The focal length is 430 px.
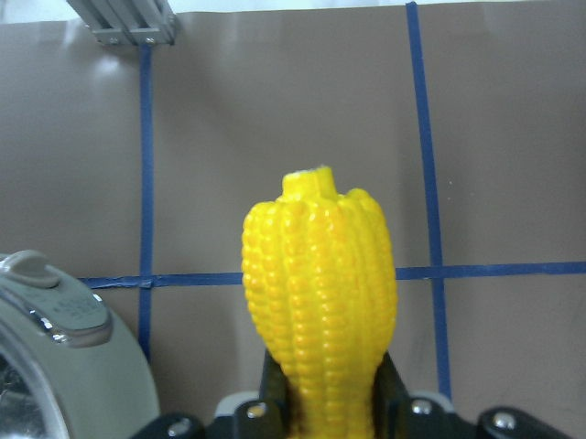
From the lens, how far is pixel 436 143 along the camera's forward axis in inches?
14.20

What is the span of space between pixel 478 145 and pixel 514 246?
0.089 m

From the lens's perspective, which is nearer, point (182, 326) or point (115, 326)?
point (115, 326)

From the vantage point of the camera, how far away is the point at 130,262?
354 mm

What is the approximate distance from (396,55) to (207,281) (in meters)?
0.253

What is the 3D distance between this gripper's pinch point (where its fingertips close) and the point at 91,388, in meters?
0.154

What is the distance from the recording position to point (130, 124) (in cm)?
36.7

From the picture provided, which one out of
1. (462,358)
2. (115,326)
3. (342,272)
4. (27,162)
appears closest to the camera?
(342,272)

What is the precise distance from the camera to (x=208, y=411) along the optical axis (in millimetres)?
340

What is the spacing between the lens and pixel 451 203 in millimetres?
355

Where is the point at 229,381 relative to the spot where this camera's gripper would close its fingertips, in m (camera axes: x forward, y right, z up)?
(0.181, -0.065, -0.072)

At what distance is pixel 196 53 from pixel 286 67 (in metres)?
0.080

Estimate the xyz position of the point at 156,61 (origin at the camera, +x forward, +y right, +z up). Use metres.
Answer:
(0.373, -0.121, 0.140)

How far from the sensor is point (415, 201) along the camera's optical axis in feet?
1.166

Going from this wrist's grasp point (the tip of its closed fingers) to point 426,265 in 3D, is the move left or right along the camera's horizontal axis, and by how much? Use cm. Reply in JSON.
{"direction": "right", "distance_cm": 9.6}

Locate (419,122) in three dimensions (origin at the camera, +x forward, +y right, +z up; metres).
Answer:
(0.363, 0.107, 0.085)

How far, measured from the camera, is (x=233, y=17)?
37.7 cm

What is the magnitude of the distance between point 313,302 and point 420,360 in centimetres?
25.5

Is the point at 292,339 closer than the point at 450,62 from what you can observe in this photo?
Yes

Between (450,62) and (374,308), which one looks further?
(450,62)

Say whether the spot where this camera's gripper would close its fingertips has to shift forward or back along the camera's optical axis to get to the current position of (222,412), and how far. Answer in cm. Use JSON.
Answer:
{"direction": "back", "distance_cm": 4.1}

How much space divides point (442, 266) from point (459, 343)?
0.205 feet

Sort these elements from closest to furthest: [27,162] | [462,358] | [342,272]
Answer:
[342,272] → [462,358] → [27,162]

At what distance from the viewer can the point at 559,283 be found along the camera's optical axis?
1.131 feet

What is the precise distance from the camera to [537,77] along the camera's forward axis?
36.6 cm

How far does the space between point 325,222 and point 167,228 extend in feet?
0.853

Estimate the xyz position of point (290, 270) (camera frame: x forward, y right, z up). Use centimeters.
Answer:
(12.2, -0.1, -1.4)
